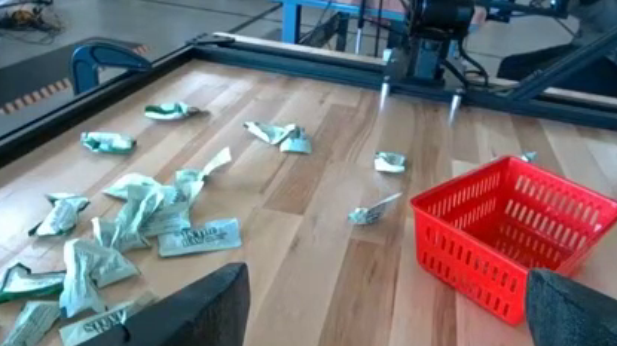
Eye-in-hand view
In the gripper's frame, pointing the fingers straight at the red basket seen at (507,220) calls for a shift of 5 inches to the right and 4 inches down.
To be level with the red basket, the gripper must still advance 13 inches.
